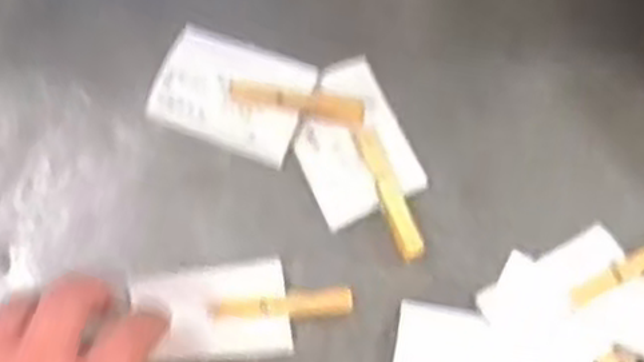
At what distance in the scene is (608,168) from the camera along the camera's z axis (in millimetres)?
532

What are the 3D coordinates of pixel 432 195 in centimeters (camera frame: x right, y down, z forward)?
(5.8, 0.8, 52.1)

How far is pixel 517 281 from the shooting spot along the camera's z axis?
0.509 metres

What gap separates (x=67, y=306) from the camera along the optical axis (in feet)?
1.405

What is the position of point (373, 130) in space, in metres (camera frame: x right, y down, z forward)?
(0.027, -0.027, 0.520)

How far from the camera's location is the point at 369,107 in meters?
0.523

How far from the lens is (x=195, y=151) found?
20.48 inches

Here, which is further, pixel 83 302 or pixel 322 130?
pixel 322 130

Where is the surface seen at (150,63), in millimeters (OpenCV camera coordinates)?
(-94, -64, 535)

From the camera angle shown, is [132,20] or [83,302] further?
[132,20]

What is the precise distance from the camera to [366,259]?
51.2 cm

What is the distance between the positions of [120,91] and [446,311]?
20.9 centimetres

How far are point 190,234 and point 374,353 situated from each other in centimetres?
11.4

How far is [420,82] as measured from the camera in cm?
53.8

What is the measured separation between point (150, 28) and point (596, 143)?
25.0 cm

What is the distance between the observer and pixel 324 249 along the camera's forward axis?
51.3 cm

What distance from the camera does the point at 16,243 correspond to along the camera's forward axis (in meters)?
0.502

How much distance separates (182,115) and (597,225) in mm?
225

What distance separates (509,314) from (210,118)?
7.25 inches

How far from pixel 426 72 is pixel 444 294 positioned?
12.2cm

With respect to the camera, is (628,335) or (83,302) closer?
(83,302)
